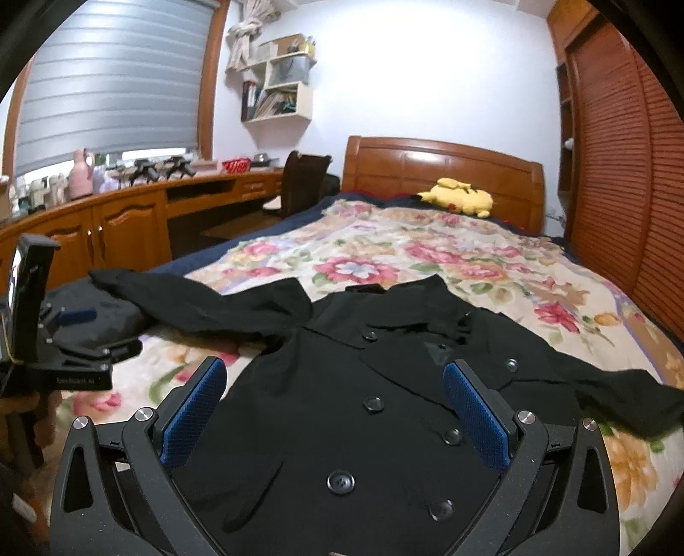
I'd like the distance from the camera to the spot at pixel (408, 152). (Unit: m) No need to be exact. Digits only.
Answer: 1.6
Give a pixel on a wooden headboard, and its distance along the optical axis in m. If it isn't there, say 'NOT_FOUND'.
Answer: (445, 167), 1.5m
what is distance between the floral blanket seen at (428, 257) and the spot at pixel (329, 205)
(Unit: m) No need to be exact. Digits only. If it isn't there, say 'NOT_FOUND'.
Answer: 0.8
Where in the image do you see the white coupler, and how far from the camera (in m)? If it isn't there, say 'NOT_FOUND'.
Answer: NOT_FOUND
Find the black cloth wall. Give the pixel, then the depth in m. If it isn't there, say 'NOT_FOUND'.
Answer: NOT_FOUND
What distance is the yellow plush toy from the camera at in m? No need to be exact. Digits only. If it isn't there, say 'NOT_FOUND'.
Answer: 1.4
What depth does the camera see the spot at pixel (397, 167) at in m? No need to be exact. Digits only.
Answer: 1.6
